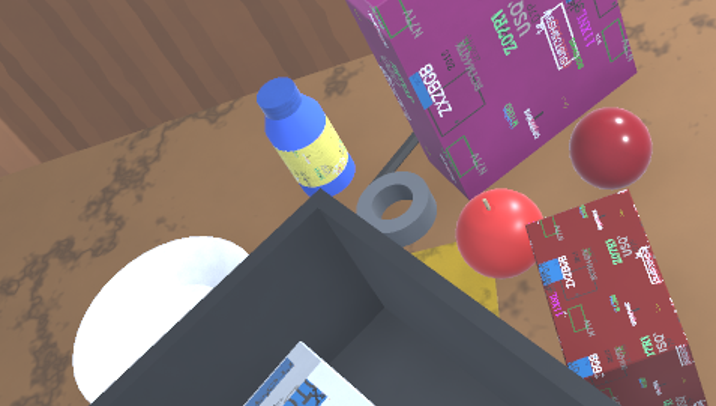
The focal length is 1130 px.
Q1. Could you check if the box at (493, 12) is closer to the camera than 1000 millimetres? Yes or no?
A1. Yes.

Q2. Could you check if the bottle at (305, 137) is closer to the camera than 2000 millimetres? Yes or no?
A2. Yes.

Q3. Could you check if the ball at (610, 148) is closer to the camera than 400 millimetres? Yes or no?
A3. No.

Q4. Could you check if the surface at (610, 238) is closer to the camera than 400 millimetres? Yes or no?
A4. No.

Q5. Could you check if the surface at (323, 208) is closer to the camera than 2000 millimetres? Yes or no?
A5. Yes.

